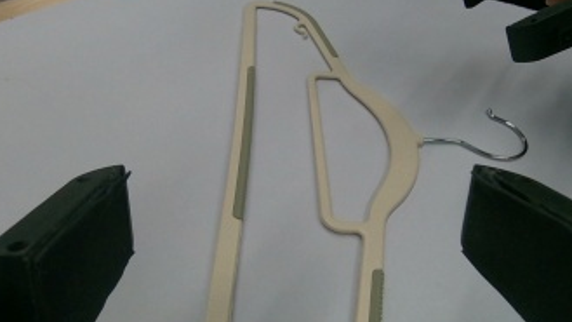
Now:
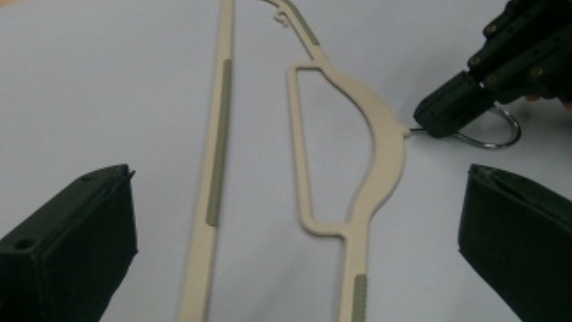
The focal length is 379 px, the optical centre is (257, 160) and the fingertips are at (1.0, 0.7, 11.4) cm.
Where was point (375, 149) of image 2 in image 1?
[391, 155]
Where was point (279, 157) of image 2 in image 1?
[300, 159]
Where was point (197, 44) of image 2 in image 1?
[221, 51]
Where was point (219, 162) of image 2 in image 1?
[244, 161]
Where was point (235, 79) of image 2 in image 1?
[258, 85]
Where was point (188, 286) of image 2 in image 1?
[216, 273]
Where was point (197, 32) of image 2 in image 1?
[221, 40]
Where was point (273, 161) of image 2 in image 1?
[295, 162]
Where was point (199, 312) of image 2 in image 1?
[227, 296]
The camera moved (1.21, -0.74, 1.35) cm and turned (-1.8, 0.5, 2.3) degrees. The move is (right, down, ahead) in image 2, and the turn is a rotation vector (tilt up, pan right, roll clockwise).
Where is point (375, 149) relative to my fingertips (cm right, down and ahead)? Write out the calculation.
Match in image 1: (391, 155)
Lens distortion: small
With the camera's turn undone = (391, 155) rotated by (1.8, -0.5, -2.3) degrees = (387, 138)
Disparity in x = 387 − 375 = 12 px
Pixels from centre = 387 − 257 = 130 px
Depth = (focal length × move right − pixels from centre × move ahead) / disparity = (379 × 1.21 − 130 × 1.35) / 12 = (458.59 − 175.5) / 12 = 283.09 / 12 = 23.6 cm
Right of the camera = (x − centre x) × depth / focal length = (375 − 257) × 23.6 / 379 = 7.3 cm
Down from the camera = (y − centre y) × depth / focal length = (149 − 160) × 23.6 / 379 = -0.7 cm
From the fingertips = (right, down, depth) − fingertips = (7.3, -0.7, 23.6) − (1.0, 0.7, 11.4) = (6.3, -1.4, 12.2) cm
Is that point where the fingertips would close? no
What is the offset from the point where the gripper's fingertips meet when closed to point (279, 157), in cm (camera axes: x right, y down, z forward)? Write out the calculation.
Match in image 1: (300, 159)
Lens distortion: small
With the camera's turn undone = (300, 159) rotated by (1.8, -0.5, -2.3) degrees = (296, 145)
Disparity in x = 296 − 279 = 17 px
Pixels from centre = 296 − 257 = 39 px
Depth = (focal length × move right − pixels from centre × move ahead) / disparity = (379 × 1.21 − 39 × 1.35) / 17 = (458.59 − 52.65) / 17 = 405.94 / 17 = 23.9 cm
Right of the camera = (x − centre x) × depth / focal length = (279 − 257) × 23.9 / 379 = 1.4 cm
Down from the camera = (y − centre y) × depth / focal length = (157 − 160) × 23.9 / 379 = -0.2 cm
From the fingertips = (right, down, depth) − fingertips = (1.4, -0.2, 23.9) − (1.0, 0.7, 11.4) = (0.4, -0.9, 12.5) cm
Is that point where the fingertips would close? no
